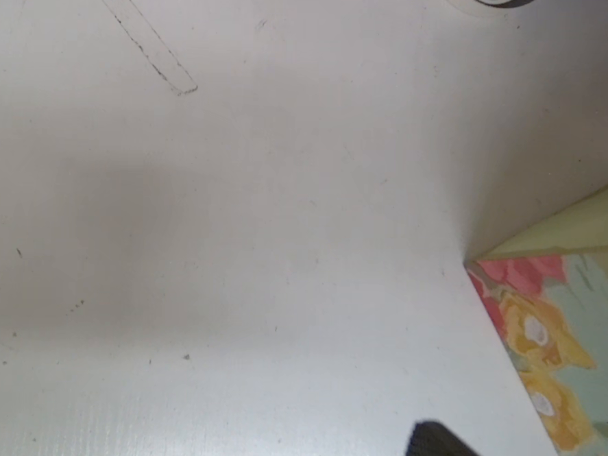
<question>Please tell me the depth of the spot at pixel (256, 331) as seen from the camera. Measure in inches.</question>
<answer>8.7 inches</answer>
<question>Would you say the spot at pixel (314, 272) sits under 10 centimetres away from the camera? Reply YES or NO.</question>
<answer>NO</answer>
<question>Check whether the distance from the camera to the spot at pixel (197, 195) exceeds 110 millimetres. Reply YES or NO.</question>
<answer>YES</answer>
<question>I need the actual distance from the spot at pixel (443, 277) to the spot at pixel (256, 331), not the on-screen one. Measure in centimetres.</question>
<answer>9.9 centimetres</answer>
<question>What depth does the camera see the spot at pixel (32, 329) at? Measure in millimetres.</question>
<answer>187 millimetres</answer>
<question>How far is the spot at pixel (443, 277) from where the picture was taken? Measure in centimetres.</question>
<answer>25.7 centimetres</answer>
